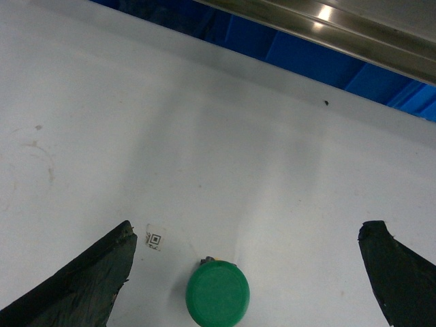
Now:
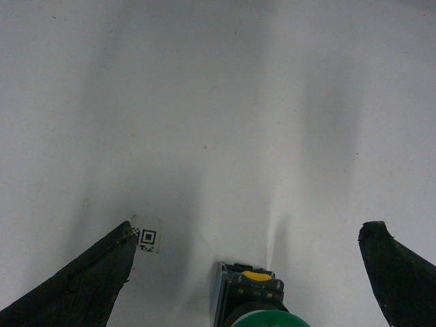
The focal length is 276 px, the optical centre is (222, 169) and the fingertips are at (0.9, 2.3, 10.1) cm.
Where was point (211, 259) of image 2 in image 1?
[195, 260]
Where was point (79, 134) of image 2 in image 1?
[121, 169]
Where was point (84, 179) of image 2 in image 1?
[120, 197]
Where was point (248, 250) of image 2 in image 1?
[221, 256]
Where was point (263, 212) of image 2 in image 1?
[234, 231]
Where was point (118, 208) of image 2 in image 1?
[139, 218]
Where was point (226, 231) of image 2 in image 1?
[207, 242]
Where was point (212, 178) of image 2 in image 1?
[202, 206]
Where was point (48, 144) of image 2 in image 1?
[101, 173]
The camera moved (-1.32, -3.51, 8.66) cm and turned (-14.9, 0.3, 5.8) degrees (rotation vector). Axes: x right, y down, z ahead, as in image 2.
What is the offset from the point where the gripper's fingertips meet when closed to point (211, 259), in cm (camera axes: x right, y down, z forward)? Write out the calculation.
Match in image 1: (195, 260)
Lens distortion: small
Corrected for the turn = (195, 260) rotated by (14.9, -0.3, -5.8) degrees = (200, 187)
Parallax in y = 187 - 259 = -72 px
Pixels from centre = 187 - 169 = 18 px
Depth = (focal length * move down - pixels from centre * move ahead) / parallax = (276 * (-3.51) - 18 * 8.66) / (-72) = (-968.76 - 155.88) / (-72) = -1124.64 / (-72) = 15.6 cm
Right of the camera = (x - centre x) * depth / focal length = (211 - 222) * 15.6 / 276 = -0.6 cm
Down from the camera = (y - centre y) * depth / focal length = (259 - 169) * 15.6 / 276 = 5.1 cm
Offset = (right, down, depth) - fingertips = (-0.6, 5.1, 15.6) - (0.9, 2.3, 10.1) = (-1.5, 2.8, 5.5) cm
Between the fingers? no
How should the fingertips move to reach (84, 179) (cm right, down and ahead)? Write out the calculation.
Match in image 1: (120, 197)
Lens distortion: small
Corrected for the turn = (120, 197) rotated by (14.9, -0.3, -5.8) degrees = (118, 135)
Parallax in y = 135 - 179 = -44 px
Pixels from centre = 135 - 169 = -34 px
Depth = (focal length * move down - pixels from centre * move ahead) / parallax = (276 * (-3.51) - (-34) * 8.66) / (-44) = (-968.76 - (-294.44)) / (-44) = -674.32 / (-44) = 15.3 cm
Right of the camera = (x - centre x) * depth / focal length = (84 - 222) * 15.3 / 276 = -7.7 cm
Down from the camera = (y - centre y) * depth / focal length = (179 - 169) * 15.3 / 276 = 0.6 cm
Offset = (right, down, depth) - fingertips = (-7.7, 0.6, 15.3) - (0.9, 2.3, 10.1) = (-8.6, -1.7, 5.2) cm
Between the fingers? no
